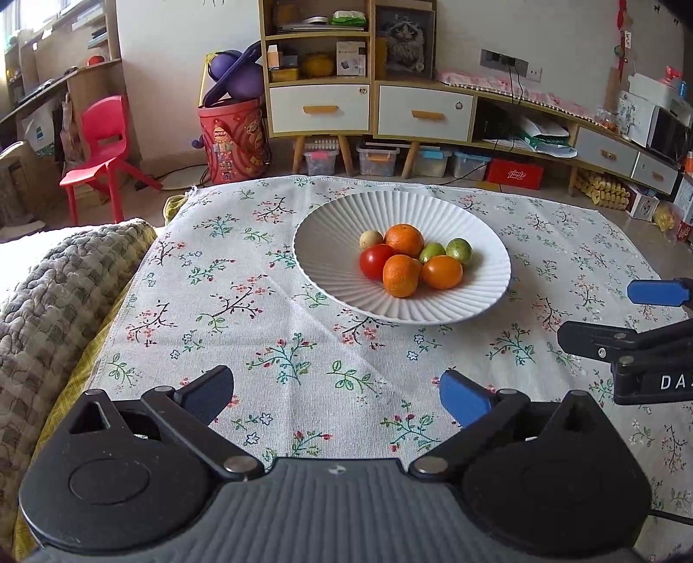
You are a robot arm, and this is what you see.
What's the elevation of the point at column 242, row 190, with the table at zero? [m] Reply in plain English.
Its height is 0.016 m.
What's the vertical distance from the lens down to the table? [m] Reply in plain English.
It's 0.212 m up.
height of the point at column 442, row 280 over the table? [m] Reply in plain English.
Its height is 0.030 m.
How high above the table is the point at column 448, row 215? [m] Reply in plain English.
It's 0.035 m up.
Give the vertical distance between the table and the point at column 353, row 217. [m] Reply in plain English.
Its height is 0.025 m.
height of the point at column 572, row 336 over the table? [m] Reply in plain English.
It's 0.099 m up.
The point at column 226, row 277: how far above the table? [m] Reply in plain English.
It's 0.000 m up.
